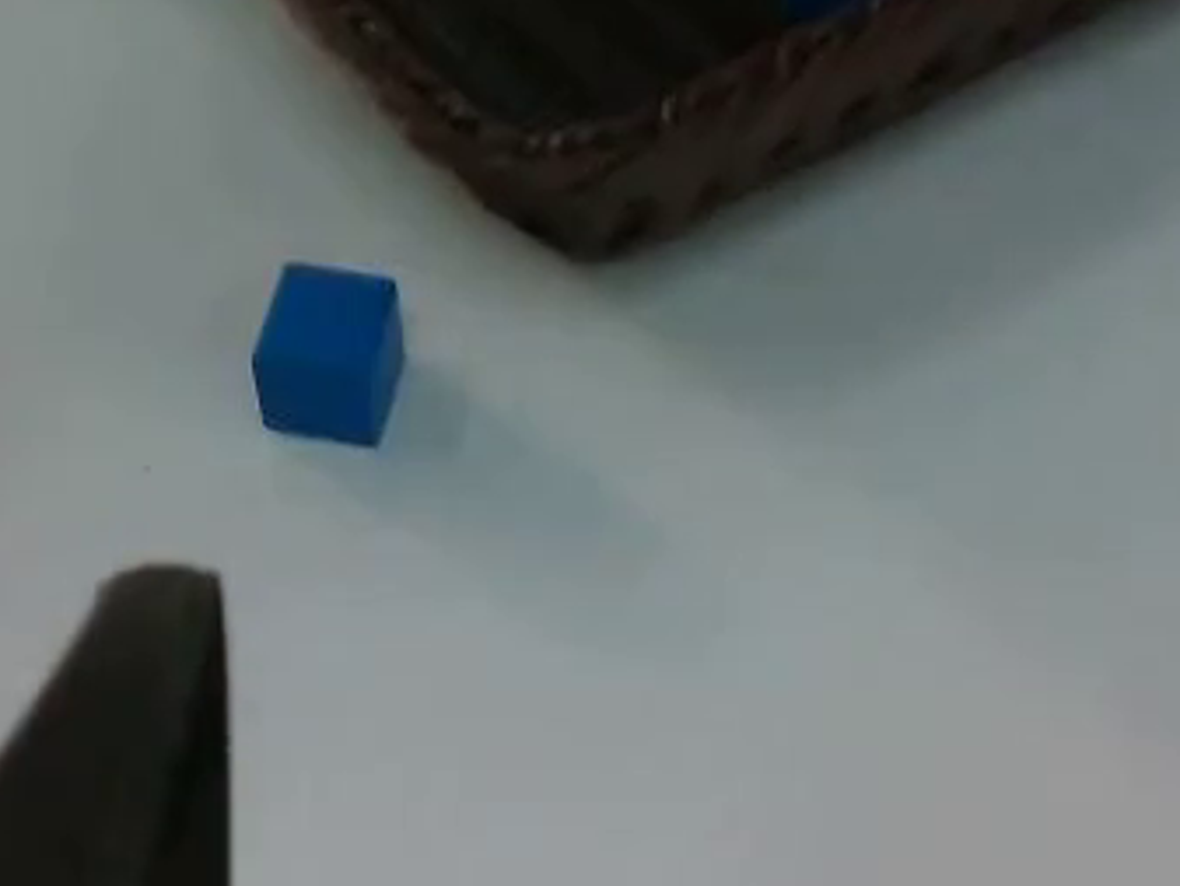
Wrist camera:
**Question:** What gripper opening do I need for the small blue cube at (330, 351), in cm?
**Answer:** 3.5 centimetres or so.

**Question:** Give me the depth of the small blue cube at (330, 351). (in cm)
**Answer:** It's about 48.7 centimetres away.

